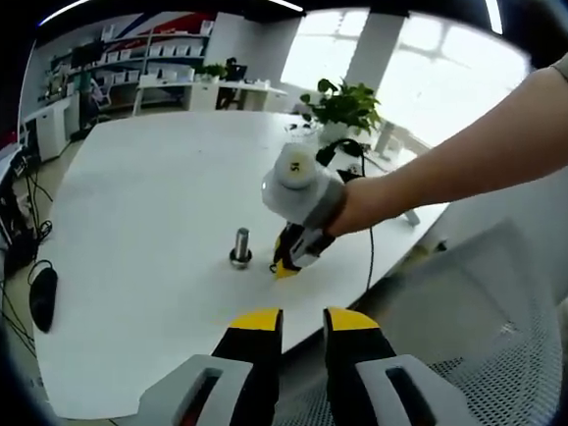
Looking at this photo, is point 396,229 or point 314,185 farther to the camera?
point 396,229

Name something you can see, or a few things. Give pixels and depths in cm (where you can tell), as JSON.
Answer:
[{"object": "stud", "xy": [240, 247], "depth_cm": 30.1}, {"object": "mesh chair", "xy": [483, 370]}, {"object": "dark mouse", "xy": [41, 297]}, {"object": "plant", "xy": [343, 105], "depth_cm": 92.5}]

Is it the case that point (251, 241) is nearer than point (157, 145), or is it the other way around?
point (251, 241)

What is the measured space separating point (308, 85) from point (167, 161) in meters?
3.942

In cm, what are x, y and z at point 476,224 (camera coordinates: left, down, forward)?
(-205.3, 11.1, 152.0)

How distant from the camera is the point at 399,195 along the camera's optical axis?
0.191m

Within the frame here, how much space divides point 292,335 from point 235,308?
86 millimetres

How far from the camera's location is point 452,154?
15.4 cm

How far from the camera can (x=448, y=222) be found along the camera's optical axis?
5.811 feet

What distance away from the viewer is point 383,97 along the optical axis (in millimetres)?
2434

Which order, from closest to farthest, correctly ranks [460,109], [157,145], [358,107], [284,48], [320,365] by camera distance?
[320,365], [157,145], [358,107], [460,109], [284,48]

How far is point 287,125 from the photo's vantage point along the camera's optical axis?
1110 millimetres

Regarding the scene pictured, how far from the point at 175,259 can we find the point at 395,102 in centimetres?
310.6

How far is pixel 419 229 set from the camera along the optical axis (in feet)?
1.814

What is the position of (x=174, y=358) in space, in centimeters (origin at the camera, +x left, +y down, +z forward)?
(13.9, 17.4, 18.1)

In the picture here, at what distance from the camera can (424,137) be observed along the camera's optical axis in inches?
84.71

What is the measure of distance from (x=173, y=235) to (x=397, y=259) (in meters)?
0.471

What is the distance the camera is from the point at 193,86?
2.435 metres
